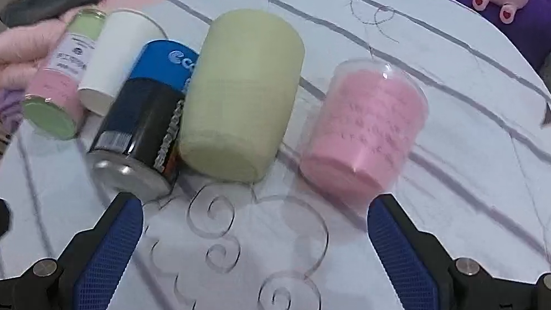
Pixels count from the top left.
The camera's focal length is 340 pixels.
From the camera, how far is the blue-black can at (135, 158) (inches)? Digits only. 8.0
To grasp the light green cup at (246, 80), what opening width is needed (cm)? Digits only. 7.0
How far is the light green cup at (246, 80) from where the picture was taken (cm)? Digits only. 21.2
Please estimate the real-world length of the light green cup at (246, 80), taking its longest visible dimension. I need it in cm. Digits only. 11.9
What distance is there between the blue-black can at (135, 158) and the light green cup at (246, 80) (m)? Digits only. 0.085
